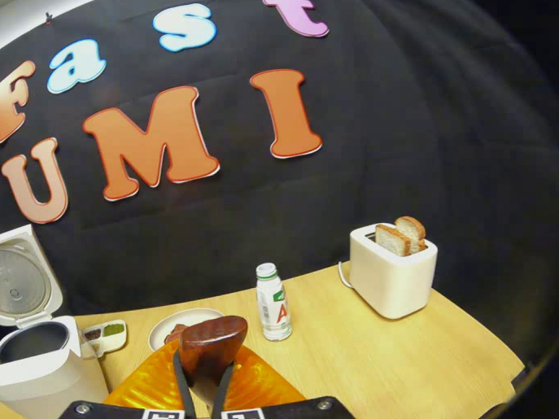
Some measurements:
Question: Find the distance between the spot at pixel x=201, y=286 and the spot at pixel x=300, y=68. I need it in cm. Leave out the unit.
Answer: 87.8

Question: Kindly provide the distance between the spot at pixel x=401, y=344 and the spot at pixel x=358, y=211. I need it in cm. Leave out the unit.
Answer: 54.0

Question: How far off is the spot at pixel x=201, y=286 from whoever took this picture? I need it in cm. Leave out the unit.
Answer: 80.5

Question: The spot at pixel x=204, y=44 closer than 30 centimeters to the lens?
Answer: Nope

Question: the depth at the spot at pixel x=300, y=68? I need it in cm. Leave out the unit.
Answer: 73.5

Question: checking depth order, the spot at pixel x=401, y=344 or the spot at pixel x=338, y=298 nearer the camera?
Answer: spot at pixel x=401, y=344

Question: Depth to the spot at pixel x=358, y=211, please. I need it in cm. Leave out the unit.
Answer: 87.7

